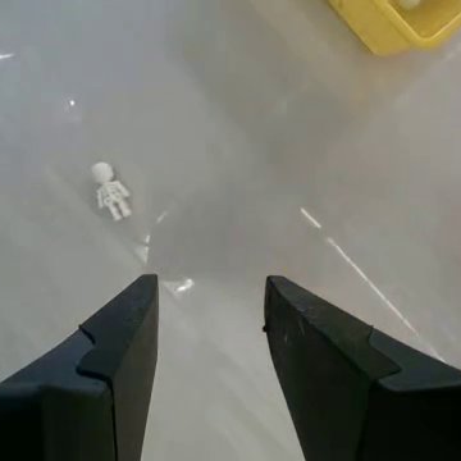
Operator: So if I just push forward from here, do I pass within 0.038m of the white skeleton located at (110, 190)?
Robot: no
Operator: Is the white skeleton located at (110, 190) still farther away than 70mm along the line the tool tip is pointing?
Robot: yes
